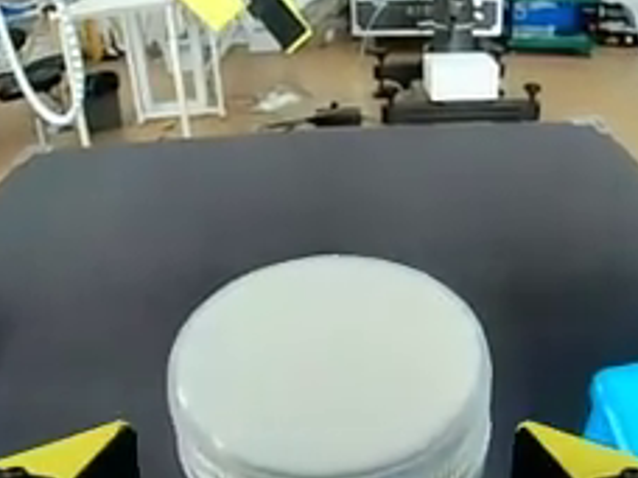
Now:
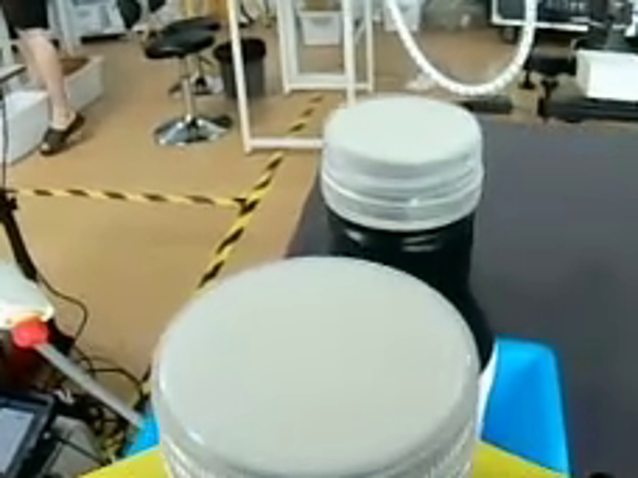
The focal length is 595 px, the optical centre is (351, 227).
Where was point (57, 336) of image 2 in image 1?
out of view
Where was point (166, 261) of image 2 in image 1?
hidden
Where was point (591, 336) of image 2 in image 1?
[84, 355]
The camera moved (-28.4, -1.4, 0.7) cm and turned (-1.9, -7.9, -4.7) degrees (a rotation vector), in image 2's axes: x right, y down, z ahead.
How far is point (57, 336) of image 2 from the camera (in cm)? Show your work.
Same point in image 1: out of view, so can't triangulate
Depth by eye: about 134.8 cm
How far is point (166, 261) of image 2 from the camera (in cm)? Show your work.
Same point in image 1: hidden, so can't triangulate
Depth by eye: about 174.8 cm
